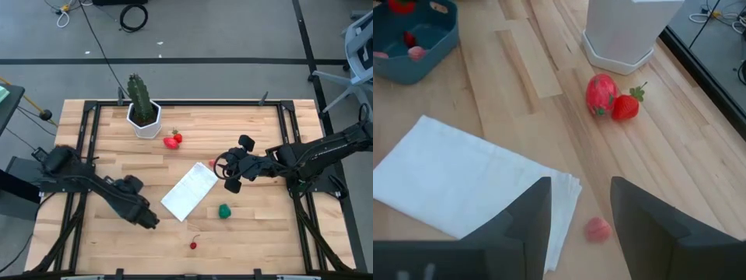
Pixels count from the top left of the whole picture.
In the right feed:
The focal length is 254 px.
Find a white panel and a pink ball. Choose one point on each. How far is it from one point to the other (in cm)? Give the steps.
White panel: pixel (469, 183), depth: about 30.3 cm
Pink ball: pixel (598, 228), depth: about 28.1 cm
Offset in the image plane: about 15.8 cm
Depth offset = 30.3 - 28.1 = 2.2 cm
Total distance = sqrt(offset in the image plane^2 + depth offset^2) = sqrt(15.8^2 + 2.2^2) = 16.0 cm
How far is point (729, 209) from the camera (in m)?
0.338
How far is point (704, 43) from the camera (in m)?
1.949
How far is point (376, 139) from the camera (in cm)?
32.4
